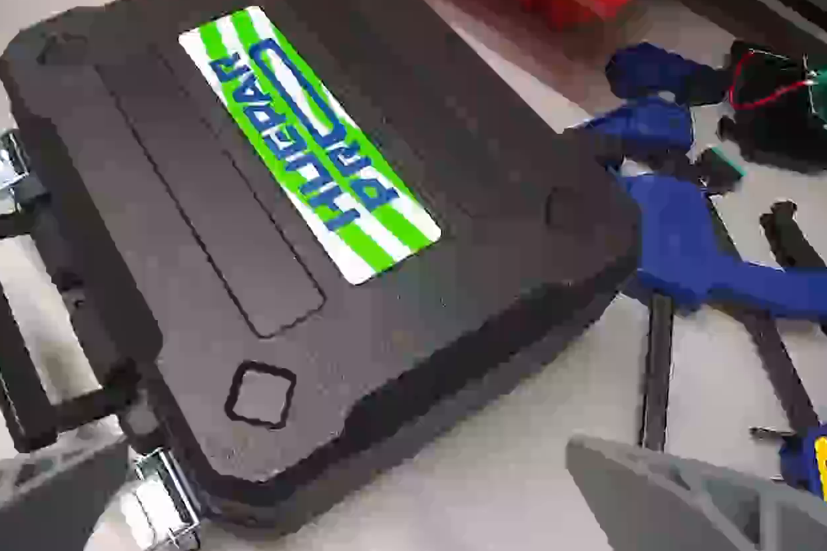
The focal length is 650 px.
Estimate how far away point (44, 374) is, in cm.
33.6
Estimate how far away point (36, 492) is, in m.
0.081
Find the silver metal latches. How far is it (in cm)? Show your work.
Location: (158, 502)
Edges: (155, 448), (164, 546)
Apparent size = √((164 − 155)² + (546 − 448)²) = 98 px
True size ≈ 3.9 cm
Distance from the camera = focal length × true size / apparent size = 650 × 3.9 / 98 = 25.9 cm
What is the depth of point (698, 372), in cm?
34.3
